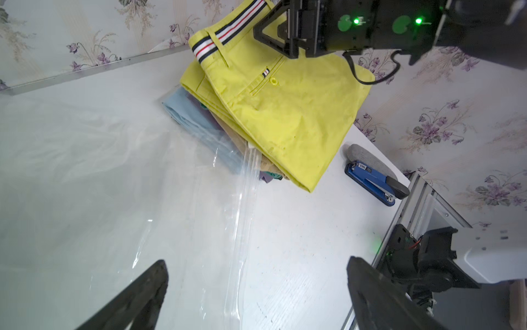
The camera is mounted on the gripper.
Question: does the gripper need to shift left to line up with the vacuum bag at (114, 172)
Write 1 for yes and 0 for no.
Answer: 1

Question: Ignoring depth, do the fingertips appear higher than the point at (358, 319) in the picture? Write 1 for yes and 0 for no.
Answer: 1

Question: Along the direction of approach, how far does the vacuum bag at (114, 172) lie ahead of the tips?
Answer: about 9.1 in

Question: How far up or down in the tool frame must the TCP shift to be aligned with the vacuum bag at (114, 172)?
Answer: down 3.1 in

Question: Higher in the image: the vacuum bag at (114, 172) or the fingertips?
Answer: the vacuum bag at (114, 172)

